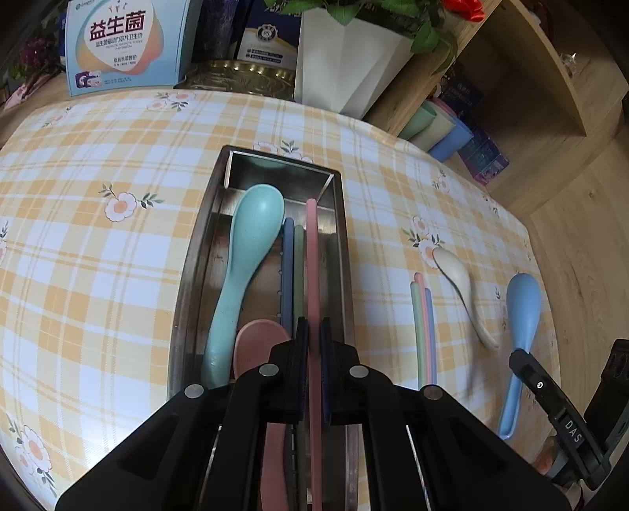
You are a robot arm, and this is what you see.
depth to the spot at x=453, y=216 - 31.6 cm
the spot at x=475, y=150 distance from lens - 50.2 cm
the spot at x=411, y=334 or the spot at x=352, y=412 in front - the spot at x=352, y=412
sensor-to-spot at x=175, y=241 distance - 15.5 cm
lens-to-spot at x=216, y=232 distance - 16.9 cm
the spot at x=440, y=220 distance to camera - 29.5 cm
